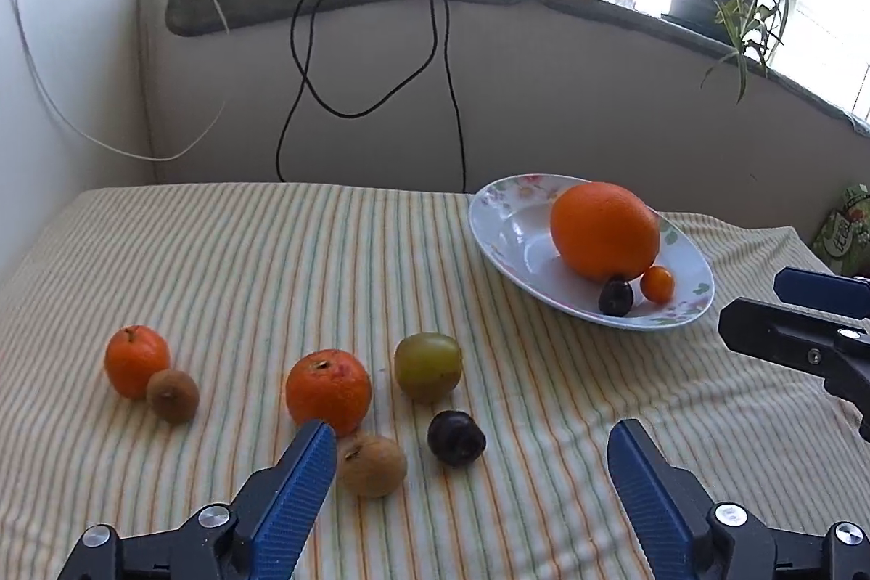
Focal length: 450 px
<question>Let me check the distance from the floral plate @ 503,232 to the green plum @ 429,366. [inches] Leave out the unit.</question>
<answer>5.3</answer>
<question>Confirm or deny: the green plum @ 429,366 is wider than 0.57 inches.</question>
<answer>yes</answer>
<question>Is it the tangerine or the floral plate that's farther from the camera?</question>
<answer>floral plate</answer>
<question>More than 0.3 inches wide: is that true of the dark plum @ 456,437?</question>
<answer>yes</answer>
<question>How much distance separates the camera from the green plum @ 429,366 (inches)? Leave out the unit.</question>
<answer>7.8</answer>
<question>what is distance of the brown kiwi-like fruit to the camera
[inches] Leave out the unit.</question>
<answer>6.1</answer>
